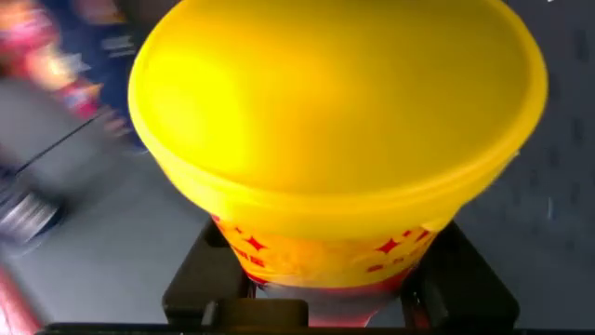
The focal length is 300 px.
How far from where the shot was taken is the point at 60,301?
25.3 cm

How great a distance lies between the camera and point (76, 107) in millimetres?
436

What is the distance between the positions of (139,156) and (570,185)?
40.4 centimetres

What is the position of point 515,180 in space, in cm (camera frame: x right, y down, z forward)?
(17.2, 0.9, 23.9)

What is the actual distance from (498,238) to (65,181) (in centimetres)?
44.4

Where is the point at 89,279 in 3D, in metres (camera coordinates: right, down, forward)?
(-0.180, 0.097, 0.265)

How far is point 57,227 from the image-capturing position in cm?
29.9

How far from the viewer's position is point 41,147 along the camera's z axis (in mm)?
384

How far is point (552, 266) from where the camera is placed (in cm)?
25.1

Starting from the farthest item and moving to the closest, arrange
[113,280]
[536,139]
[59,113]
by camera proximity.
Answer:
1. [59,113]
2. [113,280]
3. [536,139]

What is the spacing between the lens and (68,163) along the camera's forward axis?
14.09 inches

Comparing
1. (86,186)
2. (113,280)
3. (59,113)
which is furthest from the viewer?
(59,113)

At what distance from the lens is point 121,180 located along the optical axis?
0.335 meters

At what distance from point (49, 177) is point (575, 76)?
0.477m

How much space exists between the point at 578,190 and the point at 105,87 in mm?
391

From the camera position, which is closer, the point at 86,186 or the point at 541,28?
the point at 541,28

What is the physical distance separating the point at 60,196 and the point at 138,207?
0.297 feet

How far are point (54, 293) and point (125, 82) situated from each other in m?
0.193

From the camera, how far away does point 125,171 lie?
0.342 metres

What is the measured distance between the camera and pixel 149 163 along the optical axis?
34.9 cm

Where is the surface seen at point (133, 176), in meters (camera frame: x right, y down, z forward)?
(-0.181, 0.009, 0.338)

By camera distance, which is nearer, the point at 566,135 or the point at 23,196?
the point at 566,135

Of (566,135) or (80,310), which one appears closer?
(566,135)
